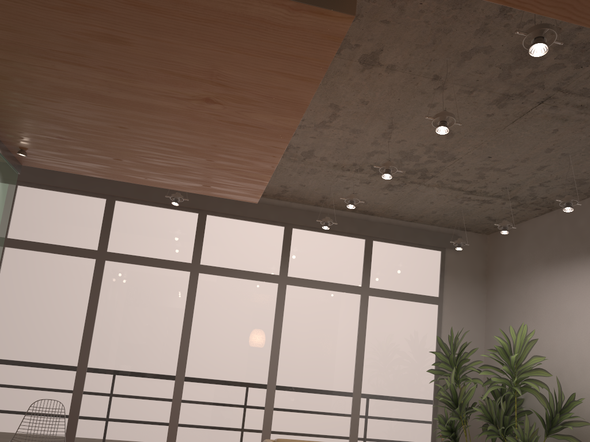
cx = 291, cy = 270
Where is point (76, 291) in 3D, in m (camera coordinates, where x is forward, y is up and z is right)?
(5.47, -0.23, -2.31)

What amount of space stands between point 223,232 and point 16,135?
3131 mm

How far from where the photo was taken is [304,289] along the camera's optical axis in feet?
19.7

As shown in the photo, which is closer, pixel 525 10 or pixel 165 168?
pixel 525 10

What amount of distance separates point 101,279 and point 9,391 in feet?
4.70

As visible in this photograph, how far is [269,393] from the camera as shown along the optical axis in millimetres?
5727

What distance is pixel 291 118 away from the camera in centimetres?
233

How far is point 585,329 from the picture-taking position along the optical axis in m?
4.81

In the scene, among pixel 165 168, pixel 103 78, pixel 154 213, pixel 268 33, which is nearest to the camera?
pixel 268 33

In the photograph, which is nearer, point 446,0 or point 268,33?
point 268,33

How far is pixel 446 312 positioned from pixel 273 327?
220 cm

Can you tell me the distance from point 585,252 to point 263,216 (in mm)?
3389

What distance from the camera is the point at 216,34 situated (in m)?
1.77

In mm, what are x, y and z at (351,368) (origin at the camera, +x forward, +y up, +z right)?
(5977, -1156, 710)

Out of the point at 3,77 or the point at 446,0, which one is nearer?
the point at 3,77

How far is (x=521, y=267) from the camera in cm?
588

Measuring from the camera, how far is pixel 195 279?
5742mm

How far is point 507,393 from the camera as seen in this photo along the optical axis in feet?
15.2

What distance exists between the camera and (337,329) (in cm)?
601

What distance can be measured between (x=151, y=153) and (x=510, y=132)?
8.72 feet

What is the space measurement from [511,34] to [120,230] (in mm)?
4323

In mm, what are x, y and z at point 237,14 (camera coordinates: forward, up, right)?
(1653, 834, -174)

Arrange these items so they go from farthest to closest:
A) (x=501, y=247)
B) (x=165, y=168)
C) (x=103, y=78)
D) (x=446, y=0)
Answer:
(x=501, y=247), (x=165, y=168), (x=446, y=0), (x=103, y=78)
